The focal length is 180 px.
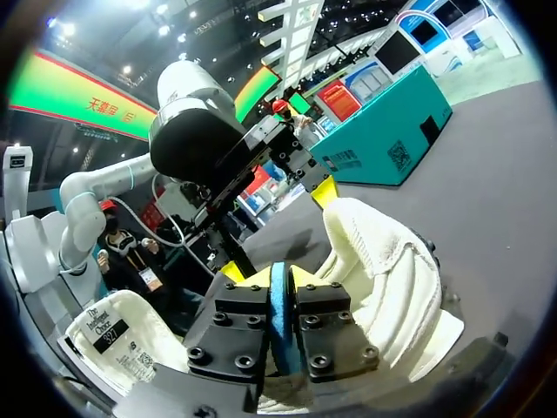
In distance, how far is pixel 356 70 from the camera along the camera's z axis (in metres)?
5.993

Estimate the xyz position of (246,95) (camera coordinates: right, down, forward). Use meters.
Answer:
(-1.521, -4.482, 6.865)

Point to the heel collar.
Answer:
(383, 261)

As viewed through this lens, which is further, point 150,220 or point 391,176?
point 150,220

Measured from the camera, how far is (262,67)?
6.304 m

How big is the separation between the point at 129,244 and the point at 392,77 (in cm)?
845.7

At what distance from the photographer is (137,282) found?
900 millimetres

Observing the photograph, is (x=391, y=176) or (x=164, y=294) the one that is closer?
(x=391, y=176)

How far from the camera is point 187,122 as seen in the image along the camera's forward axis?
4.39 inches

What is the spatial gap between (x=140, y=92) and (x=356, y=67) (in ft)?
27.556

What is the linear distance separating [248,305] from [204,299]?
0.612 metres

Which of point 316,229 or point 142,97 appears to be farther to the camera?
point 142,97

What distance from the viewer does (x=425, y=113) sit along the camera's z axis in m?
0.261

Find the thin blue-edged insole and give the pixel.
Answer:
[277,322]

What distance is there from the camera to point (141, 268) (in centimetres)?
99.1

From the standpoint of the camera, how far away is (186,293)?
117.7 centimetres

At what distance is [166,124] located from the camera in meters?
0.102

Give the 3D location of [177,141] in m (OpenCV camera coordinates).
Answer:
(-0.079, -0.044, 0.117)

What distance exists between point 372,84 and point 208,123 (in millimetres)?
8471
